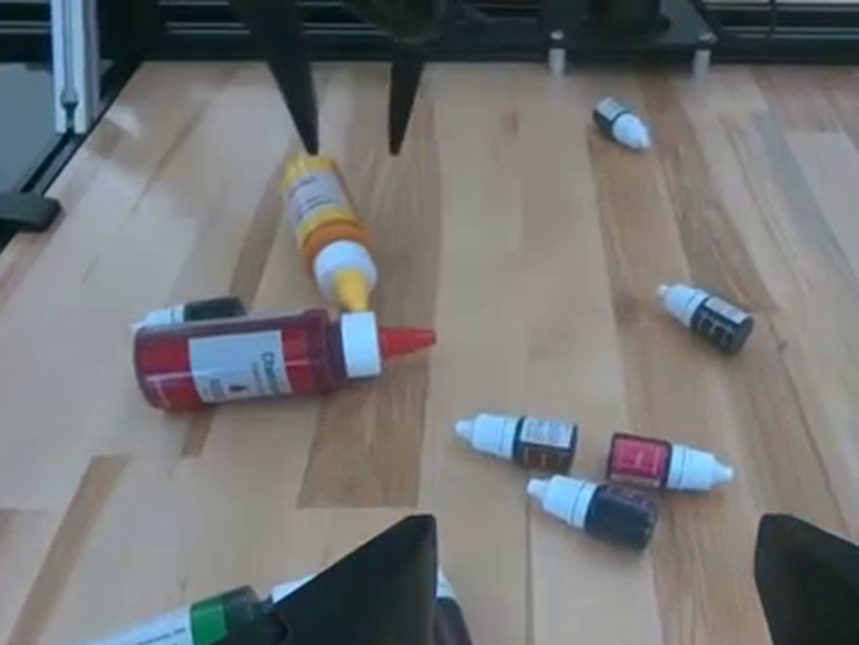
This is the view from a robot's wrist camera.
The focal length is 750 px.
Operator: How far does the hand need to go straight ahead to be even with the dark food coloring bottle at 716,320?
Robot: Ignoring sideways offset, the dark food coloring bottle at 716,320 is ahead of the fingertips along the tool axis by 24.3 cm.
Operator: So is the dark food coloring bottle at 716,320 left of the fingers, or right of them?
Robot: The side of the gripper that the dark food coloring bottle at 716,320 is on is the right.
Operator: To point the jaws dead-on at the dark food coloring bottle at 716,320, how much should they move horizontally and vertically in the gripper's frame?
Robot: To center the dark food coloring bottle at 716,320 on the tool axis, the gripper moves 7.6 cm right and 2.5 cm down.
